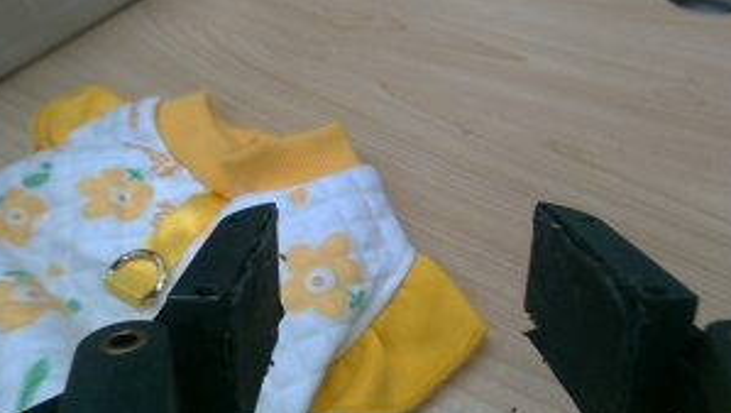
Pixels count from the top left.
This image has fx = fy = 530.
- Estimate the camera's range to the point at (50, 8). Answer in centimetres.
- approximately 32.5 cm
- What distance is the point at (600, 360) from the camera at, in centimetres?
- approximately 7.7 cm
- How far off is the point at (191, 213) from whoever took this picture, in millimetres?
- approximately 211 mm
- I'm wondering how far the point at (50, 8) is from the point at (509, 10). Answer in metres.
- approximately 0.278 m
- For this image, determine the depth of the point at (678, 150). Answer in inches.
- approximately 8.7 in
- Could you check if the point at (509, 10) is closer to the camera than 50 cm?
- yes
